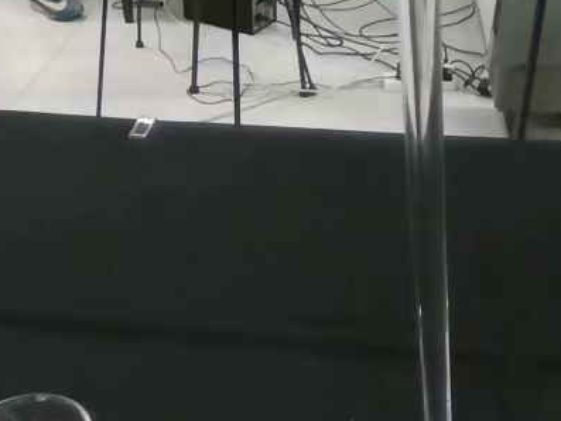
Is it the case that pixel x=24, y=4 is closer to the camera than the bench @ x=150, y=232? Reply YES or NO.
NO.
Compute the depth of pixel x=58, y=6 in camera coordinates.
Estimated at 2997 millimetres.
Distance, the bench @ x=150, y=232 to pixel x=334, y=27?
Straight line: 2402 millimetres.
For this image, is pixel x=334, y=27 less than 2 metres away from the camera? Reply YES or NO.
NO.
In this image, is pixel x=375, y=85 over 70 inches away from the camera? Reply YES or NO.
YES.
